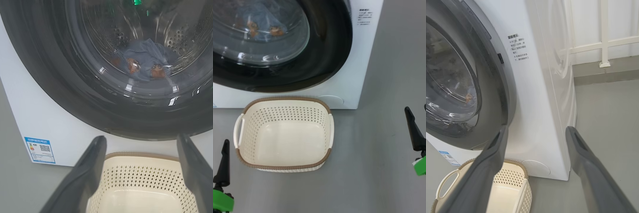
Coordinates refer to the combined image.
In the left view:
Comparing the spot at pixel x=123, y=198 with the spot at pixel x=107, y=111, the object at greater depth is the spot at pixel x=123, y=198.
The direct distance between the clothes @ x=144, y=62 and the spot at pixel x=180, y=200 works out to 40.8 centimeters.
The depth of the spot at pixel x=84, y=113 is 37.3 centimeters.
The distance between the lens and the clothes @ x=144, y=62 is 41.8 centimeters.
Subtracting the depth of the spot at pixel x=66, y=18 from that of the spot at pixel x=180, y=200 gives 16.1 centimeters.
The nearer to the camera, of the spot at pixel x=160, y=78 and the spot at pixel x=77, y=89, is the spot at pixel x=77, y=89.
